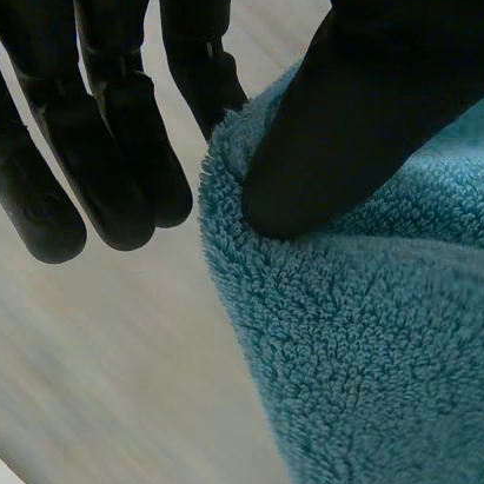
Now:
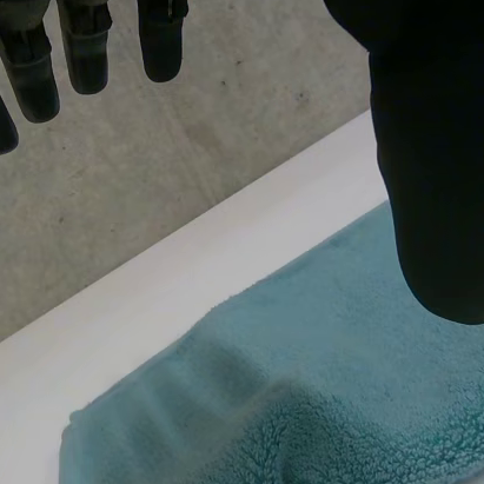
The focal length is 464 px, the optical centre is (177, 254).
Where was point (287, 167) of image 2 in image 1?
out of view
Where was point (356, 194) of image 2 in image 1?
out of view
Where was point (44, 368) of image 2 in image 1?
out of view
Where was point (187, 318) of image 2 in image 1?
out of view
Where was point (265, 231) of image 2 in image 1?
out of view
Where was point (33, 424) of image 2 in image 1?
out of view
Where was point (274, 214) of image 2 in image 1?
out of view
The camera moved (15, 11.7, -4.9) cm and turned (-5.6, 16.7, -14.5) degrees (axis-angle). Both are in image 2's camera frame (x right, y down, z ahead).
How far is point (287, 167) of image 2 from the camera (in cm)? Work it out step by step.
Match in image 1: out of view, so can't triangulate
Estimated depth ≈ 71.8 cm
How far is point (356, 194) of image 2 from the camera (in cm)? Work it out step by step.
Match in image 1: out of view, so can't triangulate
Estimated depth ≈ 56.5 cm
